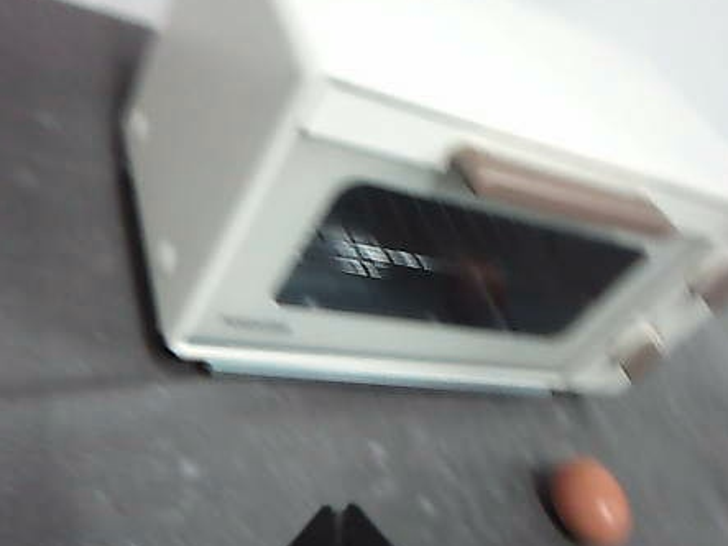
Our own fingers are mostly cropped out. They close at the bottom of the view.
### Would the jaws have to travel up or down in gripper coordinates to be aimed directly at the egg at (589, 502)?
Down.

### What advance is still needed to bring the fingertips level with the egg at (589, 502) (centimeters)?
30.8cm.

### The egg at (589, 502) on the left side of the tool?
No.

